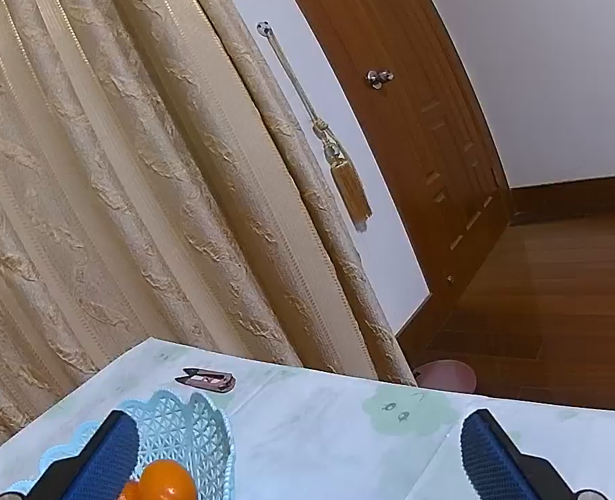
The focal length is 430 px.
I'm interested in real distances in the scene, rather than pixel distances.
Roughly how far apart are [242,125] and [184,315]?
0.419m

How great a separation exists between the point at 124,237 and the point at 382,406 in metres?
0.651

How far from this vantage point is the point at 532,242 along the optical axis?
6.247 feet

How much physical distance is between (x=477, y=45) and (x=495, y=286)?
48.18 inches

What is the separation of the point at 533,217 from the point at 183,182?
6.551 ft

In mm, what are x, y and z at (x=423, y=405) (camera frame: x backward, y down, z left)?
(-228, 89, -68)

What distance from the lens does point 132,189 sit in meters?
0.777

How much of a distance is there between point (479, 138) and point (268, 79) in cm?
145.1

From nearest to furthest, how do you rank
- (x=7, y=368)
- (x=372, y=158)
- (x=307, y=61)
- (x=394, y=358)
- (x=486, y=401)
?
(x=486, y=401) < (x=7, y=368) < (x=394, y=358) < (x=307, y=61) < (x=372, y=158)

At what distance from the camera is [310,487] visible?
8.06 inches

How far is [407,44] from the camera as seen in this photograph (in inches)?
65.12

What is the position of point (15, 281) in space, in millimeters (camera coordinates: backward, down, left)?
(-580, 38, 481)

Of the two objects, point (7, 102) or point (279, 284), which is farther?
point (279, 284)

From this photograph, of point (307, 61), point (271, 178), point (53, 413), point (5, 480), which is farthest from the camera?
point (307, 61)

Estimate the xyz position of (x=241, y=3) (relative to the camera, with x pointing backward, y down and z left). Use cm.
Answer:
(-110.8, -74.7, 18.9)

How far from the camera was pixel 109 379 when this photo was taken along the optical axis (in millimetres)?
492

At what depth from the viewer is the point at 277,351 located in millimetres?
925

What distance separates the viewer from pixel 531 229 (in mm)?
2024

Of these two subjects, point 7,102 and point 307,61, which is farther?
point 307,61

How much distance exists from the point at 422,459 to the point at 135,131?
788 millimetres

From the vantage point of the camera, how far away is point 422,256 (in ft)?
5.056

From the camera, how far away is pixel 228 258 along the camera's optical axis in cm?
86.7
